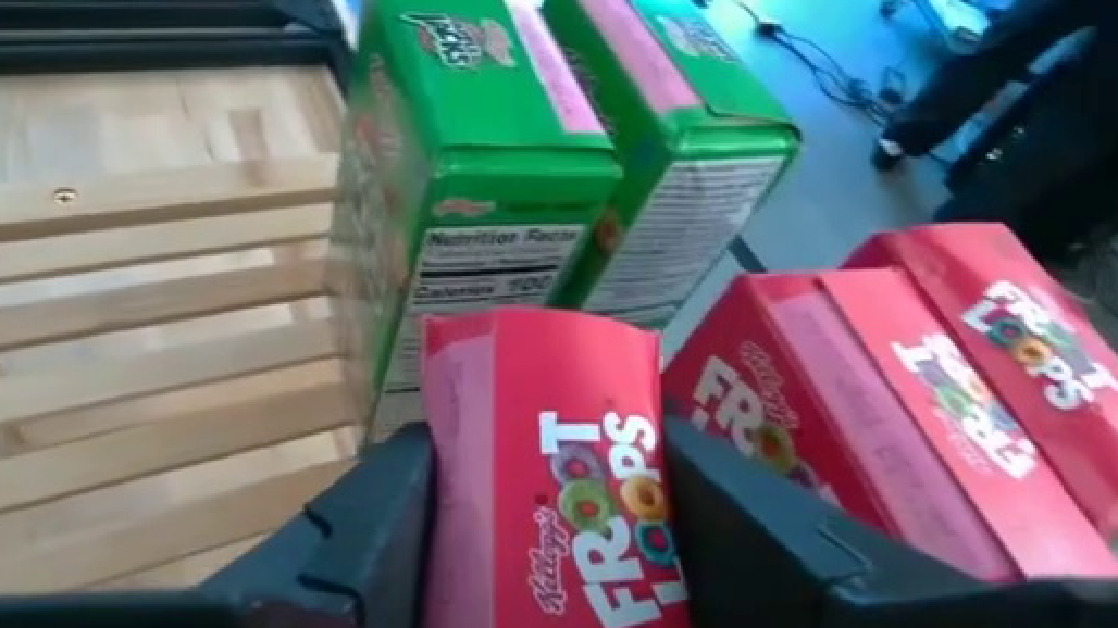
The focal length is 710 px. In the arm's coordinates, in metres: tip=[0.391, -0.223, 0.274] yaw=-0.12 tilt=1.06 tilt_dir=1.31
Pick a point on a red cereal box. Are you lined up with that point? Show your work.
Red cereal box: at (570, 526)
Where the gripper would land if it went straight down: (552, 450)
Error right in the picture ≈ -0.006 m, ignoring height (the point only appears right of the landing spot because of the viewpoint)
Error up in the picture ≈ -0.021 m
Picture right, in the arm's axes = (cos(yaw), sin(yaw)) = (cos(-0.12), sin(-0.12)) = (0.993, -0.120)
Picture up, in the arm's axes = (-sin(yaw), cos(yaw)) = (0.120, 0.993)
Move = error right × picture right + error up × picture up = -0.006 × (0.993, -0.120) + (-0.021) × (0.120, 0.993) = (-0.008, -0.020) m
Target = tip + move = (0.391, -0.223) + (-0.008, -0.020) = (0.383, -0.243) m
Length of the move = √((-0.008)² + (-0.020)²) = 0.022 m
Lined up (within 0.02 m)? 0.022 ≥ 0.02, so no
